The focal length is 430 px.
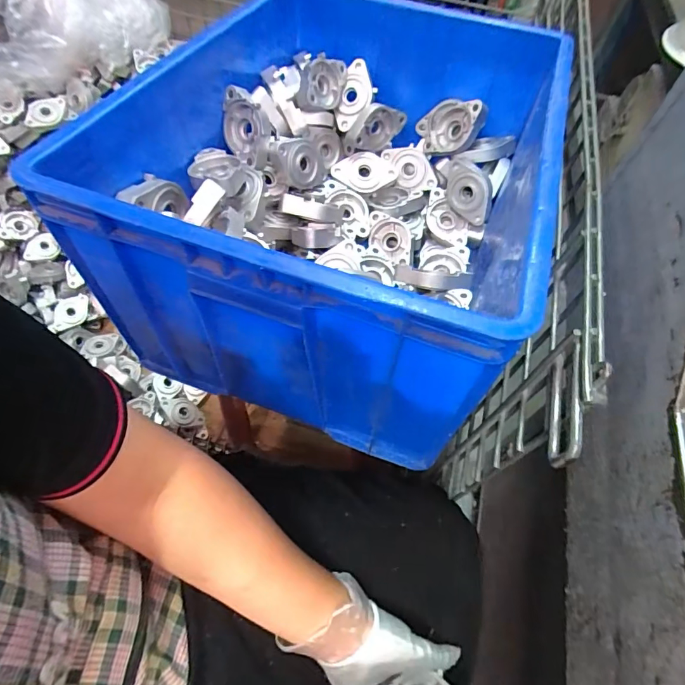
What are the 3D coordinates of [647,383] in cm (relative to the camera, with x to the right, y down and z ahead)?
(23.1, 3.0, 32.4)

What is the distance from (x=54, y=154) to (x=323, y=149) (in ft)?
1.335

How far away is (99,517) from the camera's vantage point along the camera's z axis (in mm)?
316

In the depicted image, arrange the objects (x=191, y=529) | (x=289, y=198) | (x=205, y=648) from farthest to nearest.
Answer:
(x=289, y=198) > (x=205, y=648) > (x=191, y=529)

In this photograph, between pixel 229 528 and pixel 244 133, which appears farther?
pixel 244 133

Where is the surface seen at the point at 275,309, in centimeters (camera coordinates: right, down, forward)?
(-5.1, -2.6, 32.8)

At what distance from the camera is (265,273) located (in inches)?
12.80

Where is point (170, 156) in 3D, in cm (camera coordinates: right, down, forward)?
(-19.5, -21.2, 48.5)

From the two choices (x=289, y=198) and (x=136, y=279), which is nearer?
(x=136, y=279)

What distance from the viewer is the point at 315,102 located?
60.4 cm

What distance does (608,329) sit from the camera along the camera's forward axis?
15.50 inches

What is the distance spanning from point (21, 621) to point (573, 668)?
0.359 m

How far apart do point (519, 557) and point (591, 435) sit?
1.518ft

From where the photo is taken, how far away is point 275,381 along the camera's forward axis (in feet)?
1.560

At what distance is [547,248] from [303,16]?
53.5 centimetres

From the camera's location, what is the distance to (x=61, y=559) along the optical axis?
27.8cm

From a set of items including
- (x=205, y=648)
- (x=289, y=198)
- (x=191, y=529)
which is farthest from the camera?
(x=289, y=198)

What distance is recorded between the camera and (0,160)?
974 millimetres

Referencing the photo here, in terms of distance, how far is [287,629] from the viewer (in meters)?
0.386

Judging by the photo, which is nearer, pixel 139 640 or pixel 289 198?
pixel 139 640

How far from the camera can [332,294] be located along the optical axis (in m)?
0.314

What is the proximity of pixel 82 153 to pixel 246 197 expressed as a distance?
0.621 feet
